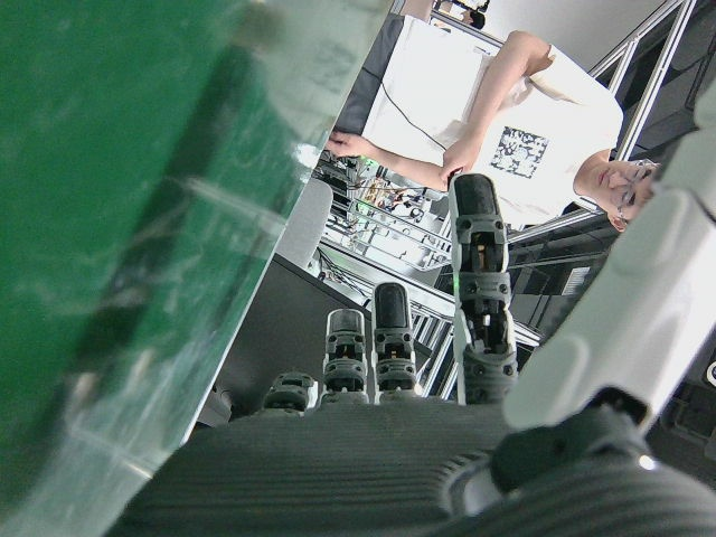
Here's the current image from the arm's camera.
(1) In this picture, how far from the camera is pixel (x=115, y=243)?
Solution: 9.9 cm
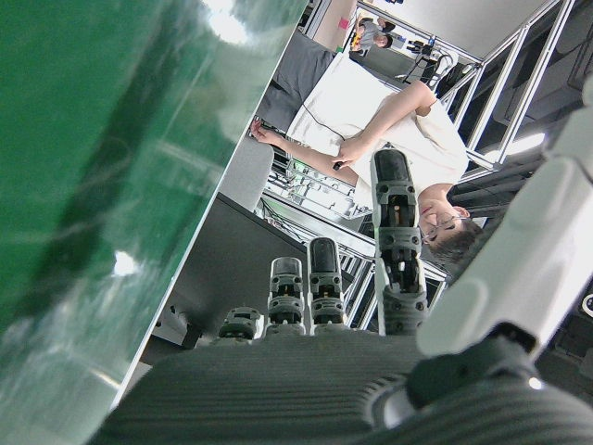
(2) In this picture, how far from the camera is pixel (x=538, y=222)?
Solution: 7.3 cm
